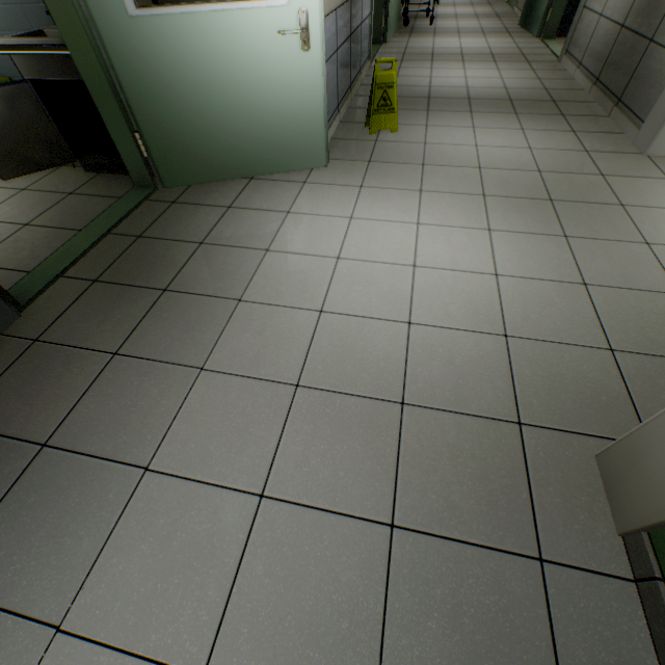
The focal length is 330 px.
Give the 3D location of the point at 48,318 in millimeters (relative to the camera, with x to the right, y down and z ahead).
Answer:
(-1660, -82, 1942)

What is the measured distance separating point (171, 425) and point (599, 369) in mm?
2020

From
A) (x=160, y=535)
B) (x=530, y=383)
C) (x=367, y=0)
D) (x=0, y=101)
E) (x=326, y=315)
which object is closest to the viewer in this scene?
(x=160, y=535)

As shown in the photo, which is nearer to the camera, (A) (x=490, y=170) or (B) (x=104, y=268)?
(B) (x=104, y=268)

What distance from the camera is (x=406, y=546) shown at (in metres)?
1.16

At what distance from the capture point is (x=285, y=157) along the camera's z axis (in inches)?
114

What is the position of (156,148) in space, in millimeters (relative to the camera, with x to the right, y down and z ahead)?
(-1397, -1463, 2637)

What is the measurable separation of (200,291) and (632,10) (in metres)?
5.40

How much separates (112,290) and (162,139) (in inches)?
53.2

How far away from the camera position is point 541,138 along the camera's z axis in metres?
3.38

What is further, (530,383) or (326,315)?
(326,315)

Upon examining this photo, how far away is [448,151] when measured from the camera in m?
3.26

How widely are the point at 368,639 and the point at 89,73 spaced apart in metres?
3.51

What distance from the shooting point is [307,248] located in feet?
7.55

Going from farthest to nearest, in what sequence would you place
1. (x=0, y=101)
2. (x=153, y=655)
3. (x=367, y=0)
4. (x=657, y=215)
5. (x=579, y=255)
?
(x=367, y=0), (x=0, y=101), (x=657, y=215), (x=579, y=255), (x=153, y=655)

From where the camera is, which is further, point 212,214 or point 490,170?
point 490,170

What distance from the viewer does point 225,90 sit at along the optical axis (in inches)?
97.1

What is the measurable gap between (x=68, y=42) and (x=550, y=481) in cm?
369

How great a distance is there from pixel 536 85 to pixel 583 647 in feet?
19.5

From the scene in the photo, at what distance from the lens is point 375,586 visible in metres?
1.09

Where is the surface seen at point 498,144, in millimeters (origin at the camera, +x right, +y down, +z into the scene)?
(1654, -1872, 3318)

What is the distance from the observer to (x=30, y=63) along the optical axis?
2516 mm

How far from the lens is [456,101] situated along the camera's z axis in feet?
13.8
